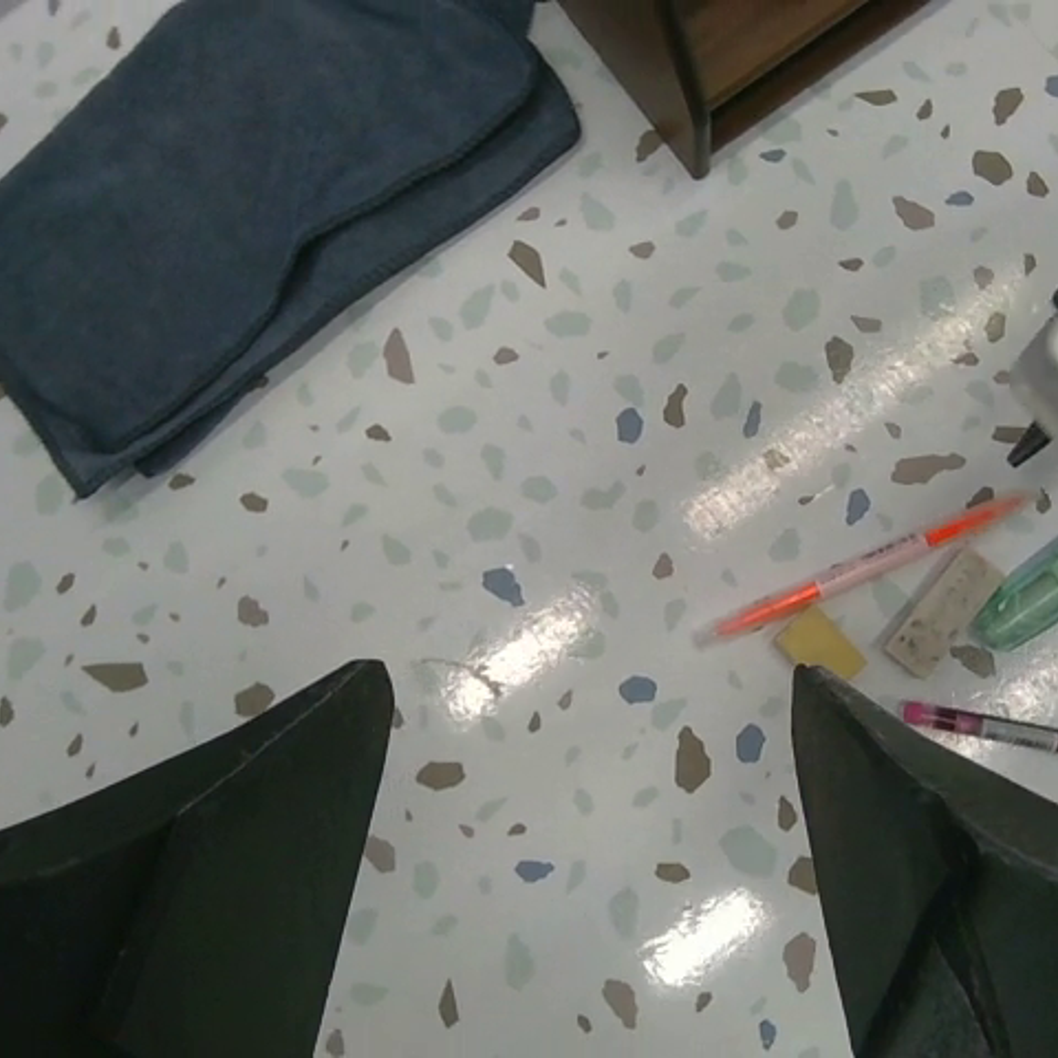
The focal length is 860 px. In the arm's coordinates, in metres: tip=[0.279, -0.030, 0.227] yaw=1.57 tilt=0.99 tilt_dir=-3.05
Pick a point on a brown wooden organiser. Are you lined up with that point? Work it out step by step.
Brown wooden organiser: pixel (706, 67)
Going straight down, the gripper lands at: (675, 667)
Gap right in the image ≈ 0.016 m
Gap up in the image ≈ 0.242 m
Image right, in the arm's axes = (cos(yaw), sin(yaw)) = (cos(1.57), sin(1.57)) = (0.001, 1.000)
Image up, in the arm's axes = (-sin(yaw), cos(yaw)) = (-1.000, 0.001)
Move = gap right * image right + gap up * image up = 0.016 * (0.001, 1.000) + 0.242 * (-1.000, 0.001) = (-0.242, 0.016) m
New position = tip + move = (0.279, -0.030) + (-0.242, 0.016) = (0.037, -0.014) m
Distance to move = sqrt((-0.242)^2 + 0.016^2) = 0.243 m
Lined up (within 0.02 m)? 0.243 >= 0.02, so no
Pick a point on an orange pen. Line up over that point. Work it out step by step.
Orange pen: pixel (977, 519)
Going straight down, the gripper lands at: (675, 667)
Gap right in the image ≈ 0.126 m
Gap up in the image ≈ 0.062 m
Image right, in the arm's axes = (cos(yaw), sin(yaw)) = (cos(1.57), sin(1.57)) = (0.001, 1.000)
Image up, in the arm's axes = (-sin(yaw), cos(yaw)) = (-1.000, 0.001)
Move = gap right * image right + gap up * image up = 0.126 * (0.001, 1.000) + 0.062 * (-1.000, 0.001) = (-0.062, 0.126) m
New position = tip + move = (0.279, -0.030) + (-0.062, 0.126) = (0.217, 0.096) m
Distance to move = sqrt((-0.062)^2 + 0.126^2) = 0.140 m
Lined up to begin with (within 0.02 m)? 0.140 >= 0.02, so no
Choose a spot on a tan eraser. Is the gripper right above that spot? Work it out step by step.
Tan eraser: pixel (810, 640)
Going straight down, the gripper lands at: (675, 667)
Gap right in the image ≈ 0.055 m
Gap up in the image ≈ 0.011 m
Image right, in the arm's axes = (cos(yaw), sin(yaw)) = (cos(1.57), sin(1.57)) = (0.001, 1.000)
Image up, in the arm's axes = (-sin(yaw), cos(yaw)) = (-1.000, 0.001)
Move = gap right * image right + gap up * image up = 0.055 * (0.001, 1.000) + 0.011 * (-1.000, 0.001) = (-0.011, 0.055) m
New position = tip + move = (0.279, -0.030) + (-0.011, 0.055) = (0.268, 0.025) m
Distance to move = sqrt((-0.011)^2 + 0.055^2) = 0.056 m
Lined up (within 0.02 m)? 0.056 >= 0.02, so no
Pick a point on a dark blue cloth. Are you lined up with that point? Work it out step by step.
Dark blue cloth: pixel (276, 153)
Going straight down, the gripper lands at: (675, 667)
Gap right in the image ≈ -0.186 m
Gap up in the image ≈ 0.238 m
Image right, in the arm's axes = (cos(yaw), sin(yaw)) = (cos(1.57), sin(1.57)) = (0.001, 1.000)
Image up, in the arm's axes = (-sin(yaw), cos(yaw)) = (-1.000, 0.001)
Move = gap right * image right + gap up * image up = -0.186 * (0.001, 1.000) + 0.238 * (-1.000, 0.001) = (-0.238, -0.186) m
New position = tip + move = (0.279, -0.030) + (-0.238, -0.186) = (0.041, -0.216) m
Distance to move = sqrt((-0.238)^2 + (-0.186)^2) = 0.302 m
Lined up (within 0.02 m)? 0.302 >= 0.02, so no
